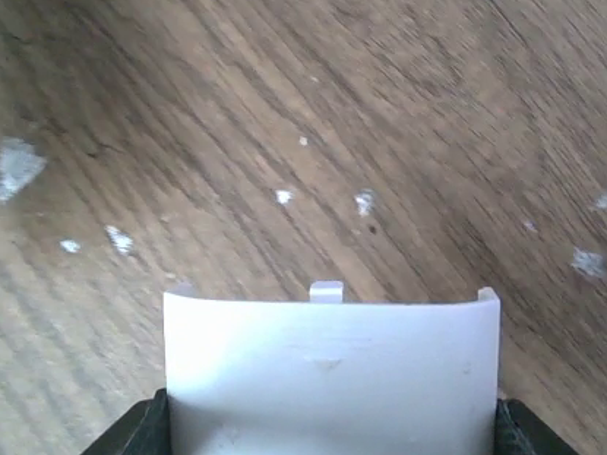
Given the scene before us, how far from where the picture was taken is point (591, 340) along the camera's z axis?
147 mm

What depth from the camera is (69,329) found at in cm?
18.0

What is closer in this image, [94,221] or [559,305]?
[559,305]

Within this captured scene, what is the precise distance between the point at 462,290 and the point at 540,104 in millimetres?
56

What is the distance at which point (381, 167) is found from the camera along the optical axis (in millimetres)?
163

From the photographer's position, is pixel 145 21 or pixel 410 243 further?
pixel 145 21

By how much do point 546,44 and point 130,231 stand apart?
5.27 inches

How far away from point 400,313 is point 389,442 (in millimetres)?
20

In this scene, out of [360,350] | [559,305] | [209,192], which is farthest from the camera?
[209,192]

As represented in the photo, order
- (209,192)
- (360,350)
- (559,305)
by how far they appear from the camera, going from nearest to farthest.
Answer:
(360,350) < (559,305) < (209,192)

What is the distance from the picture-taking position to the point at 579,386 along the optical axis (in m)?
0.15

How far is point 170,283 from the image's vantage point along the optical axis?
0.17 meters

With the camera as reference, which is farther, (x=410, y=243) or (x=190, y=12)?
(x=190, y=12)

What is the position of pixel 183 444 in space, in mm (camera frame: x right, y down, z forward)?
(-18, 34, 90)

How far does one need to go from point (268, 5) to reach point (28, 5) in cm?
8.1

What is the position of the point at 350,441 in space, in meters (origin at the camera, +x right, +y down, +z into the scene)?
(0.007, 0.032, 0.085)

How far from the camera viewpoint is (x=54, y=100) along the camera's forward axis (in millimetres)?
187

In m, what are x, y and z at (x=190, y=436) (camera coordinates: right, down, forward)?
(-0.017, 0.032, 0.089)

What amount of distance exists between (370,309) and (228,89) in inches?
4.41

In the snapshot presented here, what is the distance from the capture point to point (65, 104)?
0.19 m

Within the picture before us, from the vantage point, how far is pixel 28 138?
18.8 centimetres

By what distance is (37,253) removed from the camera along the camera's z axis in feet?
0.60

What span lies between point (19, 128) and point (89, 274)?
5.4 centimetres
